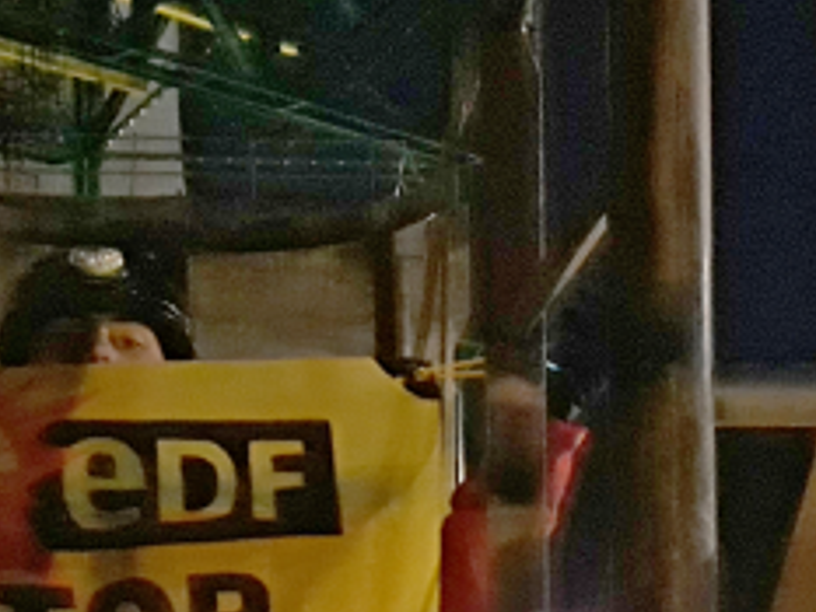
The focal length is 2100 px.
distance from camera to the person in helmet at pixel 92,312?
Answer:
2728 mm
